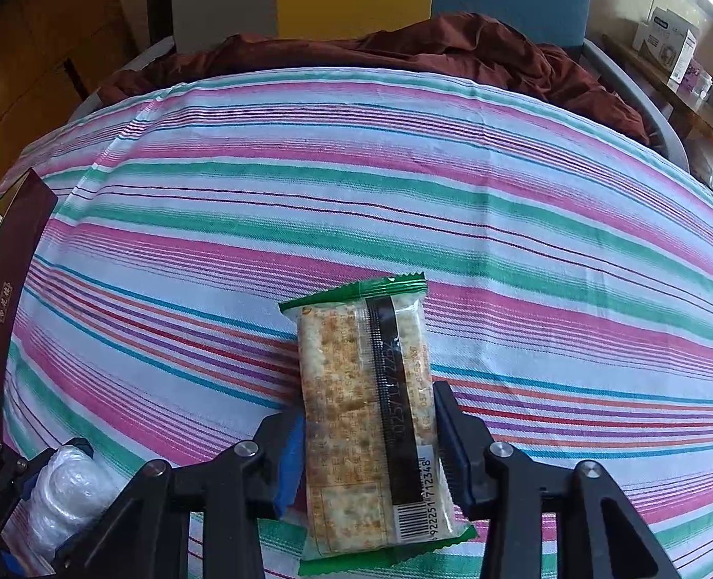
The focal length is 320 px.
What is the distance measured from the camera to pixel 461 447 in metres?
0.075

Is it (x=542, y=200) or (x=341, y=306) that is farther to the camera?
(x=542, y=200)

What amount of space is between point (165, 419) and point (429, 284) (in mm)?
138

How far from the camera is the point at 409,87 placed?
0.735 ft

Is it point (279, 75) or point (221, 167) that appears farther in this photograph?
point (279, 75)

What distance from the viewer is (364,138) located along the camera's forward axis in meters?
0.191

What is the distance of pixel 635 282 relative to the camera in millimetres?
134

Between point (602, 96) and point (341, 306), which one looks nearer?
point (341, 306)

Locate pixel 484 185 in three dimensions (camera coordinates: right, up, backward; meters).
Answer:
(0.075, 0.063, -0.169)

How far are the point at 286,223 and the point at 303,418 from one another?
0.336 feet

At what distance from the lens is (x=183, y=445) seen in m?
0.109

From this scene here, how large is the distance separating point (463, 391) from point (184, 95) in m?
0.371

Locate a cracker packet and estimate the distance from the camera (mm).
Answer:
[372,424], 96 mm

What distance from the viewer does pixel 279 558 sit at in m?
0.087

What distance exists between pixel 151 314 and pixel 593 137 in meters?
0.357

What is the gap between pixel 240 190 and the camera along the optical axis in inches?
6.90

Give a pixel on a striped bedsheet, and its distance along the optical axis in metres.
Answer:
[532,213], 0.158 metres

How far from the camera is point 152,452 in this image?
107 mm

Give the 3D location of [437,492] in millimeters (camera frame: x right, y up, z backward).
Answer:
(26, -66, -84)
